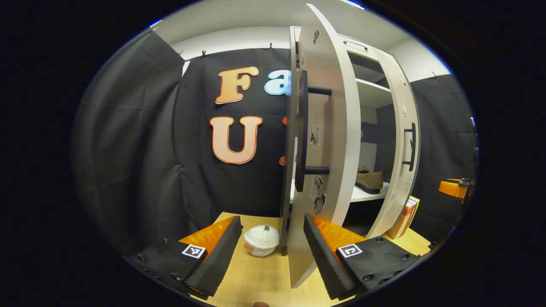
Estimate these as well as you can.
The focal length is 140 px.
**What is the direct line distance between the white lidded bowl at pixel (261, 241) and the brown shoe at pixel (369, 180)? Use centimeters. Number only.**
47.7

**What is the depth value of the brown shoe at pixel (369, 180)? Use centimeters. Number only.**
39.4

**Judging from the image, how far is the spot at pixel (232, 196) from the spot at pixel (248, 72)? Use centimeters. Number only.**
95.7

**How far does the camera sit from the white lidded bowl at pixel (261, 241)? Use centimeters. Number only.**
42.5

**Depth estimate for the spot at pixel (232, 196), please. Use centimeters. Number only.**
82.6

